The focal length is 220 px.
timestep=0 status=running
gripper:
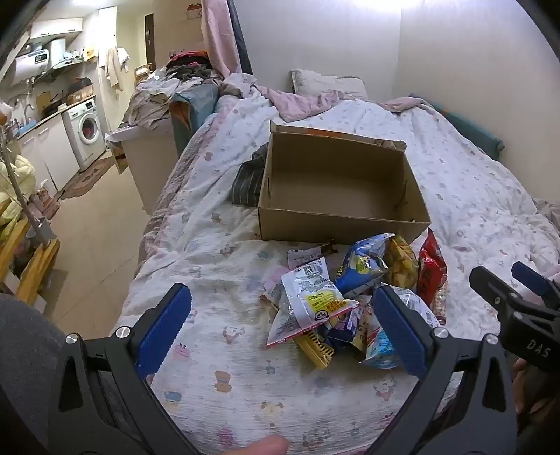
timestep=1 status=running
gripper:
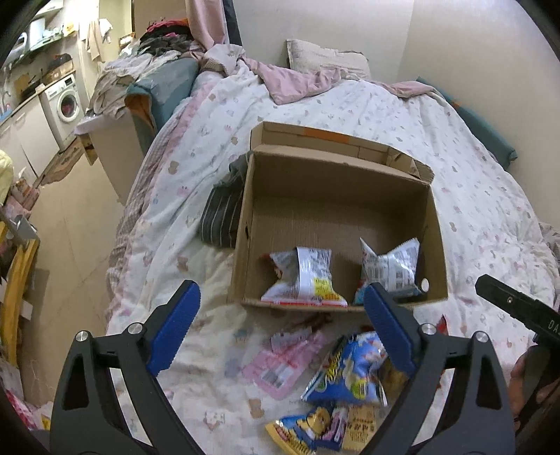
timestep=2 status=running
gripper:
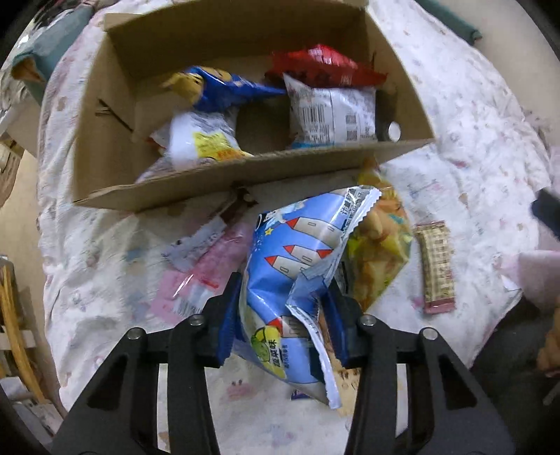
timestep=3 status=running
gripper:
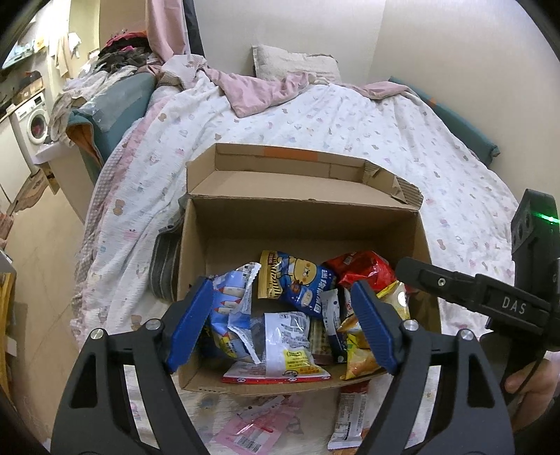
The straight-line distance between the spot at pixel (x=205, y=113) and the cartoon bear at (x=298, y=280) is 0.529m.
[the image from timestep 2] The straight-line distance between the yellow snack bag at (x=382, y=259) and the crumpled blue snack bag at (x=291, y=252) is 0.080m.
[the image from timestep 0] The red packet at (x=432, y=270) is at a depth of 0.218m.
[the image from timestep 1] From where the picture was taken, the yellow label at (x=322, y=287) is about 0.238m away.
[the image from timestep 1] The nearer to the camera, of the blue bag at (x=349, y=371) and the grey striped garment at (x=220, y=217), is the blue bag.
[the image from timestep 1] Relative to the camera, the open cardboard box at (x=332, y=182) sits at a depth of 0.307m.
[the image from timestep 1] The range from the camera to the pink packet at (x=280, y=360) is 0.230m.
